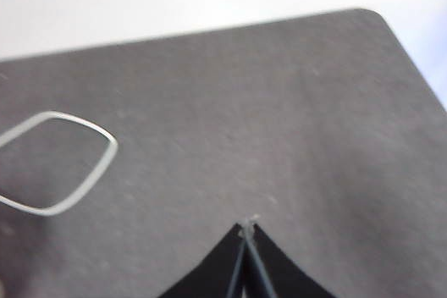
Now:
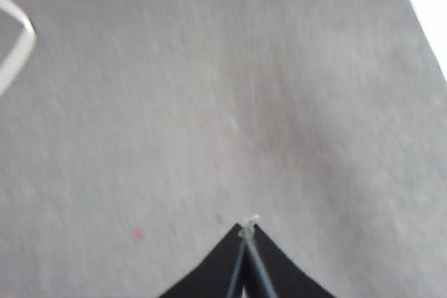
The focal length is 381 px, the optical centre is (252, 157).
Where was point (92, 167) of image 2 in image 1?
[156, 244]
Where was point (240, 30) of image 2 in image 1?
[276, 126]
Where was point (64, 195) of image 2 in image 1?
[133, 269]
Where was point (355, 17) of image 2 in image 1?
[376, 105]
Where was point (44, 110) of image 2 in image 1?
[121, 201]
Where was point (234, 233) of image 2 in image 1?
on the gripper
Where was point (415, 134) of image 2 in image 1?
out of view
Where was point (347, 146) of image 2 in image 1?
[380, 215]
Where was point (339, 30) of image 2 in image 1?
[363, 117]
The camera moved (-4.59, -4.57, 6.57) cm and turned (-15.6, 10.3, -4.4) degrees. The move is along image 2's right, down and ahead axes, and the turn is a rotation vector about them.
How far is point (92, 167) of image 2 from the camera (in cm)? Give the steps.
Same point in image 1: (156, 244)
Lens distortion: small
Corrected for the turn = (156, 244) rotated by (15.6, -10.3, 4.4) degrees = (79, 130)
Disparity in y = 130 - 167 = -37 px
Pixels from centre = 130 - 157 = -27 px
Depth = (focal length * move down - pixels from centre * move ahead) / disparity = (381 * (-4.57) - (-27) * 6.57) / (-37) = (-1741.17 - (-177.39)) / (-37) = -1563.78 / (-37) = 42.3 cm
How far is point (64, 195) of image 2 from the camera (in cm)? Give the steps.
Same point in image 1: (133, 269)
Lens distortion: small
Corrected for the turn = (133, 269) rotated by (15.6, -10.3, 4.4) degrees = (54, 154)
Disparity in y = 154 - 195 = -41 px
Pixels from centre = 154 - 157 = -3 px
Depth = (focal length * move down - pixels from centre * move ahead) / disparity = (381 * (-4.57) - (-3) * 6.57) / (-41) = (-1741.17 - (-19.71)) / (-41) = -1721.46 / (-41) = 42.0 cm
